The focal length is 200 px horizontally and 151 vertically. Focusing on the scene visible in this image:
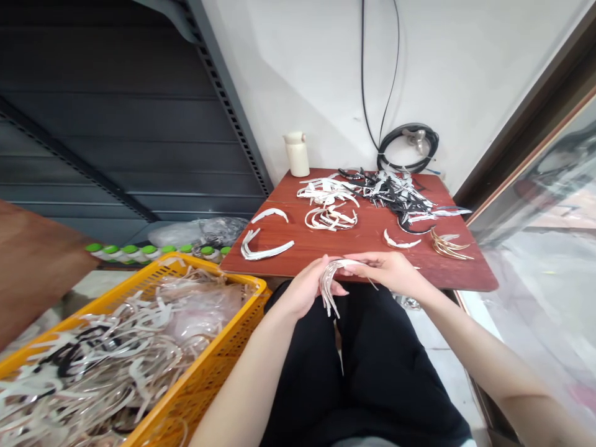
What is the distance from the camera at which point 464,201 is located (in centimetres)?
61.0

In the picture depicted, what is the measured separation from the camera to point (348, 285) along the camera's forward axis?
0.408 m

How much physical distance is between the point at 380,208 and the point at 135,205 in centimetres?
123.7

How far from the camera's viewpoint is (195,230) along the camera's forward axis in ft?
3.595

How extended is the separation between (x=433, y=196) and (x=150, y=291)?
1.088 meters

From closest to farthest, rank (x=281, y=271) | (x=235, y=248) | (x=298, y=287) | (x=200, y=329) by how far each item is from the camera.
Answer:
1. (x=298, y=287)
2. (x=281, y=271)
3. (x=235, y=248)
4. (x=200, y=329)

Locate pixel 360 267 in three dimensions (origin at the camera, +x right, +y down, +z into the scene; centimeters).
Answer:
(9.7, 9.1, 28.8)

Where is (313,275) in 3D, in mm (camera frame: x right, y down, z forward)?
(25, 104, 295)

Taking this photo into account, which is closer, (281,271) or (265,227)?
(281,271)

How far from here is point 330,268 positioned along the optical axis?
0.322 m

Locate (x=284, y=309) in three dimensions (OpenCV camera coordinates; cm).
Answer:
(-1.6, 15.2, 27.3)

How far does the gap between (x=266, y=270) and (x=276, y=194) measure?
346 mm

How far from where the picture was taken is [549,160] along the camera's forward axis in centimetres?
48.4

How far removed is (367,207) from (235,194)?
0.633m

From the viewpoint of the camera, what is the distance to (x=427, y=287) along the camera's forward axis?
9.29 inches

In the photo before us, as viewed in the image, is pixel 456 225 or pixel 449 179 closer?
pixel 456 225

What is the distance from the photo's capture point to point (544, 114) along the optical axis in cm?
34.9

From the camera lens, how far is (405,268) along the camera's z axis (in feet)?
0.825

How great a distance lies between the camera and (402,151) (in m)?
0.633

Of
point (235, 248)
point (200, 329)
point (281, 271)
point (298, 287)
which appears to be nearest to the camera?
point (298, 287)

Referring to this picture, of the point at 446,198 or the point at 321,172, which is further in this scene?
the point at 321,172

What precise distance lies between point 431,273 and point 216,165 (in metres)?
0.858

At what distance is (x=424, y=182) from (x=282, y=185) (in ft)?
1.681
